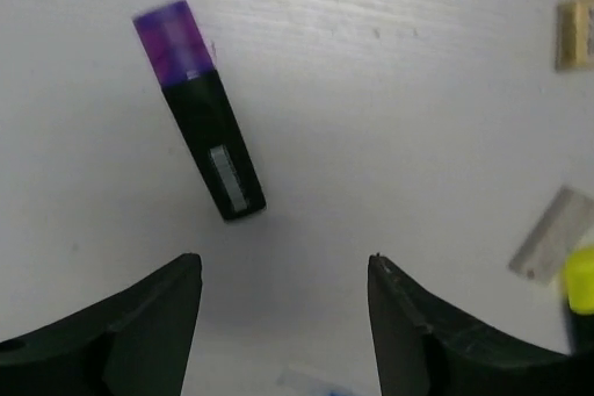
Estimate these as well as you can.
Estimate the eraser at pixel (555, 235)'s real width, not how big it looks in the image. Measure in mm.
24mm
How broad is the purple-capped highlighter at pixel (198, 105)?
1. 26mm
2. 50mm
1.
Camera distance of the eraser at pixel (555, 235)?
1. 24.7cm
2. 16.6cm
1.
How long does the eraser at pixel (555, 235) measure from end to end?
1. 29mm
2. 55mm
2.
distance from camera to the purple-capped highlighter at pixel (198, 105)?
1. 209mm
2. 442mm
1.
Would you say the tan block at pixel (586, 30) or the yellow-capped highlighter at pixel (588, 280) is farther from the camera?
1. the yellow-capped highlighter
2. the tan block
1.
